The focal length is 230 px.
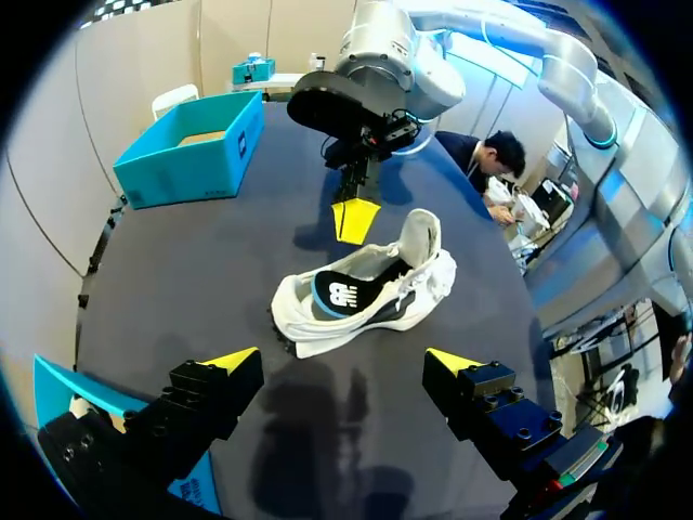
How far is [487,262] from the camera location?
16.94 inches

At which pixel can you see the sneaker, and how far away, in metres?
[362, 291], 0.278 metres

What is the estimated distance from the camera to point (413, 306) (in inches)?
11.72

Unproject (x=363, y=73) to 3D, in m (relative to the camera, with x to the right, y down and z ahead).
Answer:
(0.019, -0.192, 0.169)

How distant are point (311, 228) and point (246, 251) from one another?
0.123 m

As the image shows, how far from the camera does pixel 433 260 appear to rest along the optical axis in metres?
0.207

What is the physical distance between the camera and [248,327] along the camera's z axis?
0.965ft

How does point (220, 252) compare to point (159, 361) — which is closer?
point (159, 361)

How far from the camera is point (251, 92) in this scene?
19.78 inches

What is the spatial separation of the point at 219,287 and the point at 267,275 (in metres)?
0.082

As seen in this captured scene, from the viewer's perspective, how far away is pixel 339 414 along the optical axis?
0.249m

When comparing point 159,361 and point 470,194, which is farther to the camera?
point 470,194

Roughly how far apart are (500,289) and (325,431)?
1.367 feet

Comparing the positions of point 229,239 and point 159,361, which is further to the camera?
point 229,239

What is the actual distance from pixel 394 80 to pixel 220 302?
373 mm

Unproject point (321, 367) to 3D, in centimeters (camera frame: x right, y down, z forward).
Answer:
(-3.1, 13.6, 28.1)

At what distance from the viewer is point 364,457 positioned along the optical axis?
21.8 centimetres

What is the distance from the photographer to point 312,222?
1.361 feet
